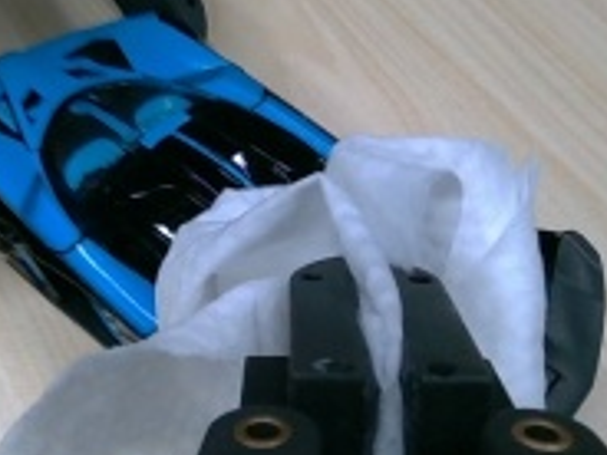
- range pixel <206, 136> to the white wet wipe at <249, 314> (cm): 6.1
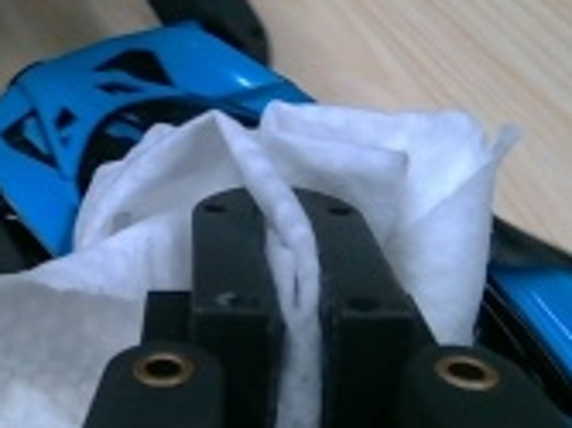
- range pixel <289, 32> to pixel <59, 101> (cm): 7.5
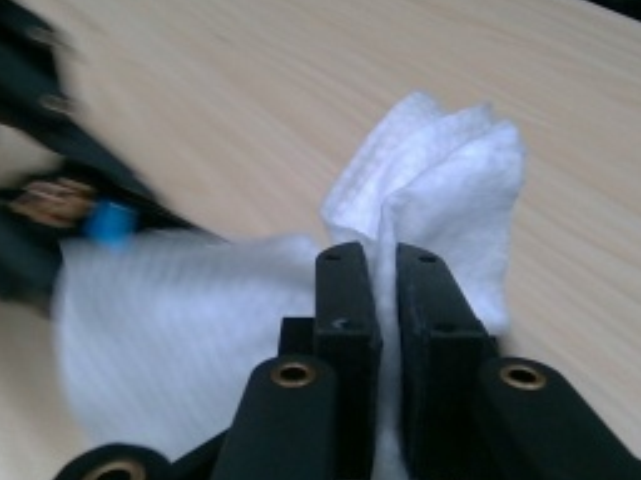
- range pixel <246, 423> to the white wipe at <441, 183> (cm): 6.9
